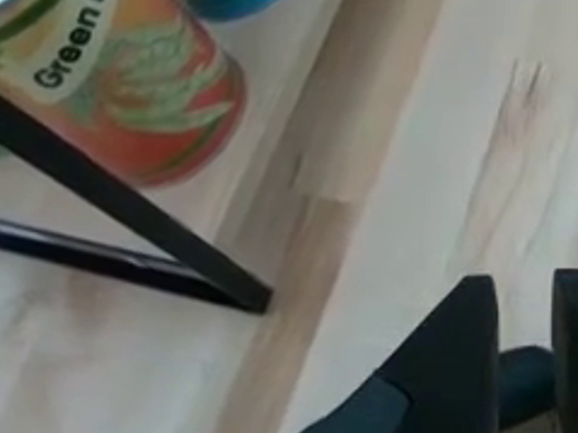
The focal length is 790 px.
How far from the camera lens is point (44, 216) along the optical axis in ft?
1.106

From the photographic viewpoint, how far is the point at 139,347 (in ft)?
1.144

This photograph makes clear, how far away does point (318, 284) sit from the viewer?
32.2 centimetres

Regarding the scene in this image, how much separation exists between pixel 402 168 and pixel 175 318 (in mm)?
114

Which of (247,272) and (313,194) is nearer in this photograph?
(247,272)

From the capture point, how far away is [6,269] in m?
0.404

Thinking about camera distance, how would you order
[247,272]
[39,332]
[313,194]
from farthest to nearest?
[39,332] > [313,194] > [247,272]

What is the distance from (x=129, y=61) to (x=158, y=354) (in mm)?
131

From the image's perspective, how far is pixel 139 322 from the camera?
0.355 m

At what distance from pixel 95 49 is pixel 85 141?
1.57 inches

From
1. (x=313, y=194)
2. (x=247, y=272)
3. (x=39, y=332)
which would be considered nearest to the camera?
(x=247, y=272)

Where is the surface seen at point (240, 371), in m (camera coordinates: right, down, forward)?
(-0.017, 0.060, 0.322)

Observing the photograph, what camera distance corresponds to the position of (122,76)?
0.886 feet

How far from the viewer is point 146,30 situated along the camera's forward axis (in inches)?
10.57

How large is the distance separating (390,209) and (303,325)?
0.058 metres

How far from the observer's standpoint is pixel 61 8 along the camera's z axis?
246mm

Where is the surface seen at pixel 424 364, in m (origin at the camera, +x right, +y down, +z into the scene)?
(0.013, 0.014, 0.076)

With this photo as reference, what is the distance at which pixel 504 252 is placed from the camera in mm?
290

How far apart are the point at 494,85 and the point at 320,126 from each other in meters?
0.081

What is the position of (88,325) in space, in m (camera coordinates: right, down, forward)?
(-0.084, 0.046, 0.366)

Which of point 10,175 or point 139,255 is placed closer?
point 139,255

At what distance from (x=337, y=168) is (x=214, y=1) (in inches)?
3.40
